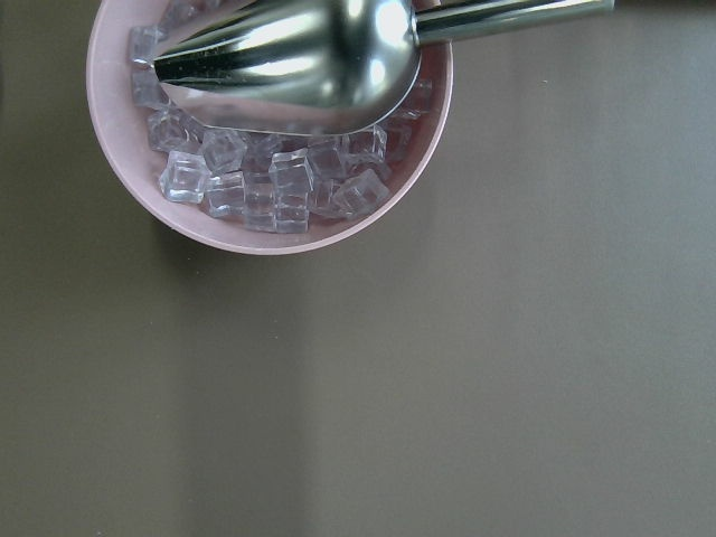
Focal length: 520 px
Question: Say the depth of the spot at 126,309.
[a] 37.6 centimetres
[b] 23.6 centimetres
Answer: a

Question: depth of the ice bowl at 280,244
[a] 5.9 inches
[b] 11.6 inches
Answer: b

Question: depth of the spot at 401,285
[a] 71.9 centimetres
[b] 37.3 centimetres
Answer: b

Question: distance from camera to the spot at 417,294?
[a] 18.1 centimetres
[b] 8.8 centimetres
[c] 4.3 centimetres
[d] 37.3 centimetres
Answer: d

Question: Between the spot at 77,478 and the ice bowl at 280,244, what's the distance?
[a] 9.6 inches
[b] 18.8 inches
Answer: a

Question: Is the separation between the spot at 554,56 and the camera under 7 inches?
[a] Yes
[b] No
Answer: b

